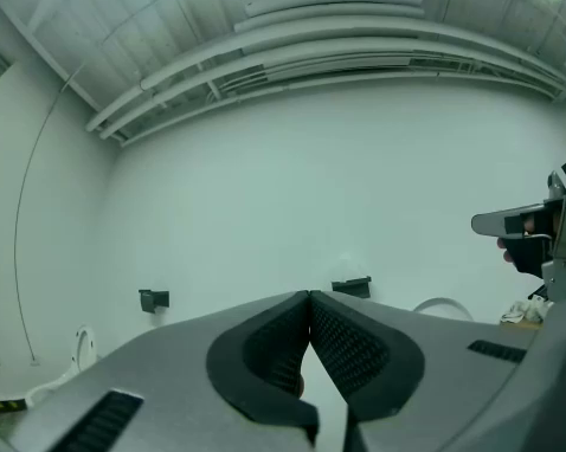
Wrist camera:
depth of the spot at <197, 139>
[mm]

1546

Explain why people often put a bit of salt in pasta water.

Salt in the water seasons the pasta as it cooks, giving it more flavor.

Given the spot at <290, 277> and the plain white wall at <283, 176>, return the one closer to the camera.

spot at <290, 277>

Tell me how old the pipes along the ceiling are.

The photo can't show how old the ceiling pipes are.

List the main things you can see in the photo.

A gripper with dark textured fingers, a second gripper-like device at the right, a white wall with dark fixtures, pale rounded objects, a thin hanging cable and overhead pipes.

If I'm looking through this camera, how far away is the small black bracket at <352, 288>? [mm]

875

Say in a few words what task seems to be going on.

Unclear, possibly work in a restroom

